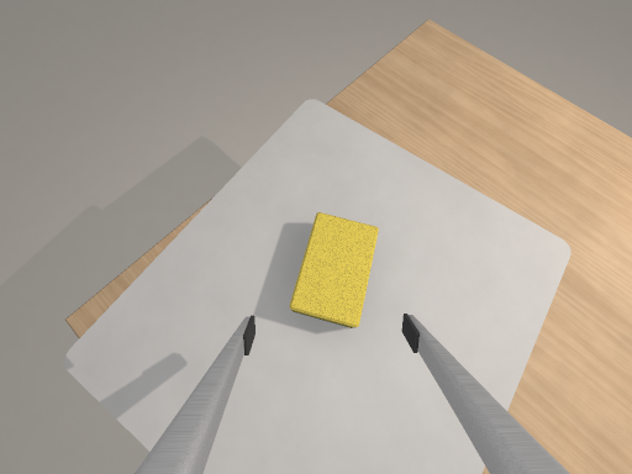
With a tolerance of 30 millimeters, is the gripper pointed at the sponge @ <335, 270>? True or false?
true
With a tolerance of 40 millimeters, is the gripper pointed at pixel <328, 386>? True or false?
false
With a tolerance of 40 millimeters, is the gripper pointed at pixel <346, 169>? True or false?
false
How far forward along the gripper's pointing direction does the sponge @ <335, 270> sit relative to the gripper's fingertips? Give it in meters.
0.101 meters forward.
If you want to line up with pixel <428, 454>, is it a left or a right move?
Right, no doubt.
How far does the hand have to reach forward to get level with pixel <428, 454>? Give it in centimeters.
Pixel <428, 454> is 4.3 centimeters ahead.
